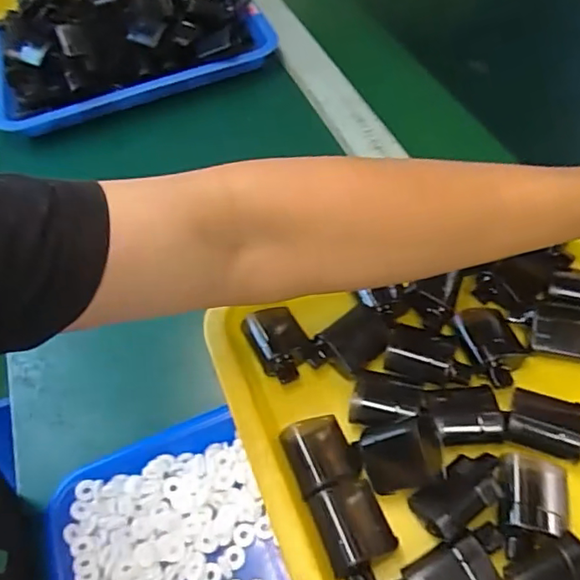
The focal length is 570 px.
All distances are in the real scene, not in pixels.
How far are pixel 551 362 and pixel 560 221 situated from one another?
107 mm

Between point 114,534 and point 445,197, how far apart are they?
0.936 feet

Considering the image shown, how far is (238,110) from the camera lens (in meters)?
0.675

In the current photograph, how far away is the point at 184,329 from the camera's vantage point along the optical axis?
49.8 centimetres

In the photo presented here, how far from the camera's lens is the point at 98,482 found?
37.5cm

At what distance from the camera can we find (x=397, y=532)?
317mm

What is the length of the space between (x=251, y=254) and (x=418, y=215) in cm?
9.1

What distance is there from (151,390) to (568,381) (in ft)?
1.020

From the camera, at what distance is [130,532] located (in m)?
0.366

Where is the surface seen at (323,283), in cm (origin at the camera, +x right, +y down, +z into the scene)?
(1.9, -0.4, 31.9)

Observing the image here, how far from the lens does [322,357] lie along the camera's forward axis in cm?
38.8

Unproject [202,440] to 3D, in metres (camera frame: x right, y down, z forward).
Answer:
(-0.058, 0.100, 0.385)

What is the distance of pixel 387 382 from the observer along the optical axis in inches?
14.68

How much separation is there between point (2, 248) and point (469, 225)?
0.753 ft

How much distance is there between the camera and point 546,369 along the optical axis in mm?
374

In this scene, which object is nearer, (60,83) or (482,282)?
(482,282)

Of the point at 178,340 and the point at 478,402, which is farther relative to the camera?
the point at 178,340

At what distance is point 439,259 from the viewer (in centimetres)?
32.4

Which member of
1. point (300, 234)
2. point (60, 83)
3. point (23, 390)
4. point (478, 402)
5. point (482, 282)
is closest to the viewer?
point (300, 234)

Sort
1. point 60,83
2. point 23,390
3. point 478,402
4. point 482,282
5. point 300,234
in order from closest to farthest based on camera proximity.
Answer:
point 300,234 < point 478,402 < point 482,282 < point 23,390 < point 60,83

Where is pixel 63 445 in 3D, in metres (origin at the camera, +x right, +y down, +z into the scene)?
(-0.169, 0.116, 0.435)

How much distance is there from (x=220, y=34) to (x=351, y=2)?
44.3 centimetres
